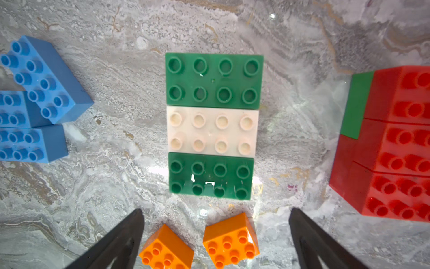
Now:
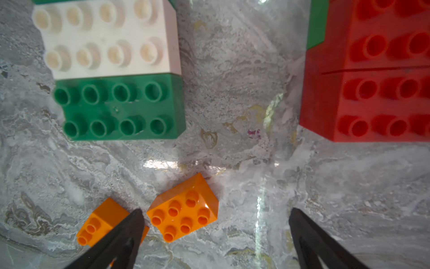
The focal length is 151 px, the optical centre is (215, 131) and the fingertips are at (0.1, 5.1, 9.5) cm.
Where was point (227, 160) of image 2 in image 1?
[268, 205]
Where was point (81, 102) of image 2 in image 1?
[189, 172]
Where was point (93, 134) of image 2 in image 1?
[192, 193]
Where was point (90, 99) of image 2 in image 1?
[196, 171]
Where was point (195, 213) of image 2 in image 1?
[243, 248]
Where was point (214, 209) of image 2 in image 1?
[256, 244]
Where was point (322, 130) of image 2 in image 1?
[350, 199]
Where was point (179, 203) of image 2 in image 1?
[231, 239]
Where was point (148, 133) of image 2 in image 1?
[233, 197]
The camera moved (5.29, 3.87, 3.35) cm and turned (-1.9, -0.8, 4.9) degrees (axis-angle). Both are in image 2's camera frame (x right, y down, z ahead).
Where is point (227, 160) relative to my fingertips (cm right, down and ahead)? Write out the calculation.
Same point in image 1: (268, 205)
Lens distortion: small
Without the rotation = (268, 205) rotated by (1.9, 0.8, -4.9) degrees = (275, 194)
Parallax in x = 275 - 227 = 48 px
Pixels from centre = 275 - 215 = 60 px
Depth = (focal length * move right - pixels from centre * move ahead) / parallax = (151 * 5.29 - 60 * 3.35) / 48 = (798.79 - 201) / 48 = 597.79 / 48 = 12.5 cm
Right of the camera ≈ 1.0 cm
Down from the camera ≈ 2.2 cm
Offset = (right, down, depth) - fingertips = (1.0, 2.2, 12.5) - (0.1, 5.1, 9.5) = (0.9, -2.9, 3.0) cm
Between the fingers? no
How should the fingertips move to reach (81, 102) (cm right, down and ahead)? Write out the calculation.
Same point in image 1: (189, 172)
Lens distortion: small
Without the rotation = (189, 172) rotated by (1.9, 0.8, -4.9) degrees = (195, 169)
Parallax in x = 195 - 81 = 114 px
Pixels from centre = 195 - 215 = -20 px
Depth = (focal length * move right - pixels from centre * move ahead) / parallax = (151 * 5.29 - (-20) * 3.35) / 114 = (798.79 - (-67)) / 114 = 865.79 / 114 = 7.6 cm
Right of the camera = (x - centre x) * depth / focal length = (81 - 215) * 7.6 / 151 = -6.7 cm
Down from the camera = (y - centre y) * depth / focal length = (102 - 131) * 7.6 / 151 = -1.5 cm
Offset = (right, down, depth) - fingertips = (-6.7, -1.5, 7.6) - (0.1, 5.1, 9.5) = (-6.8, -6.6, -1.9) cm
Between the fingers? no
